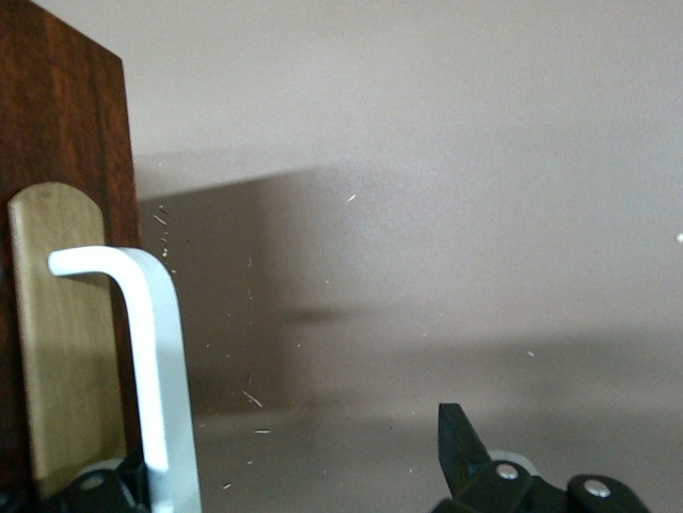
From the wrist camera view, how far is the handle near [160, 364] from the fingertips?
[A] 0.074 metres
[B] 0.016 metres
[C] 0.034 metres
=> [A]
